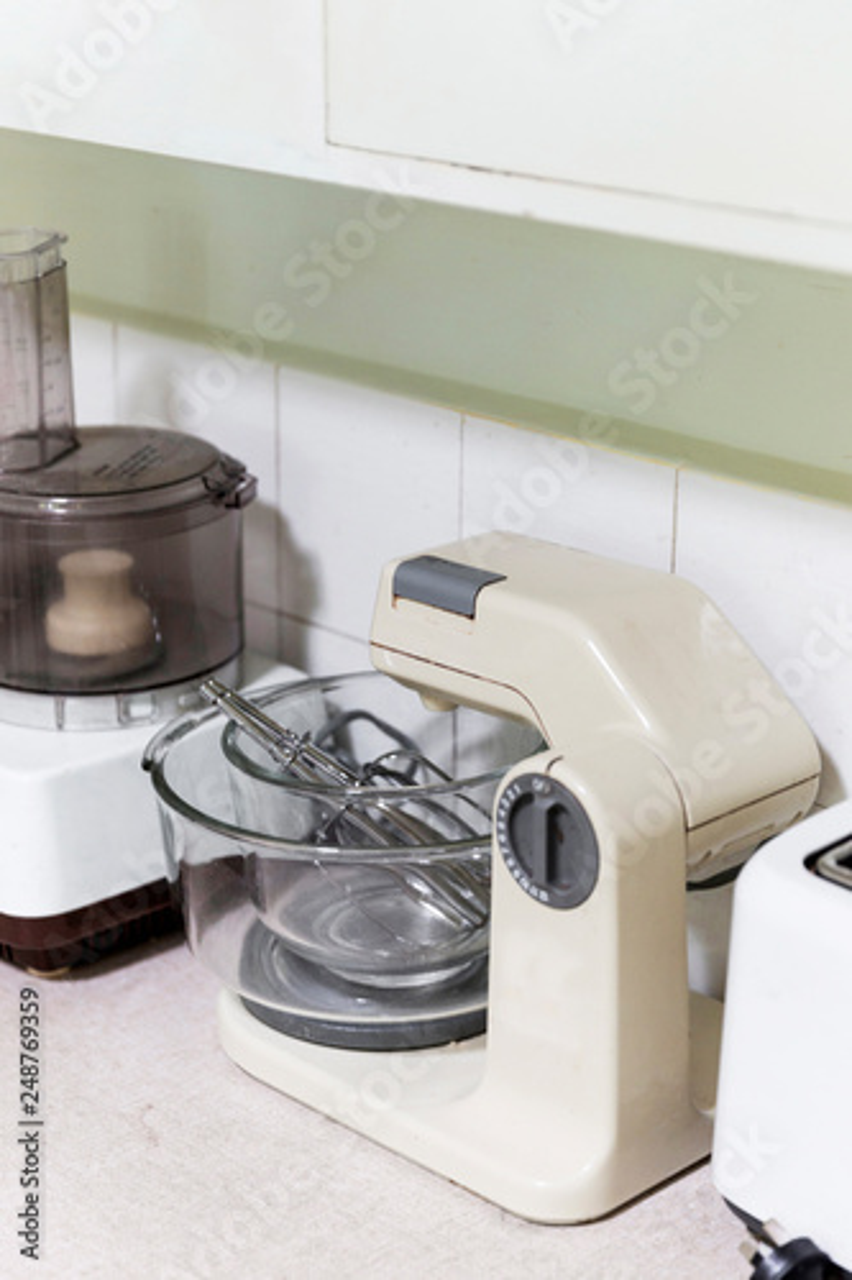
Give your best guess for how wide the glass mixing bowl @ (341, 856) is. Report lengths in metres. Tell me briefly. 0.20 m, roughly.
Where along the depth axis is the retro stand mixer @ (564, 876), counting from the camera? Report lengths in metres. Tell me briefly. Approximately 1.32 m.
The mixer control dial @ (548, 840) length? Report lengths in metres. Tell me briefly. It measures roughly 0.06 m.
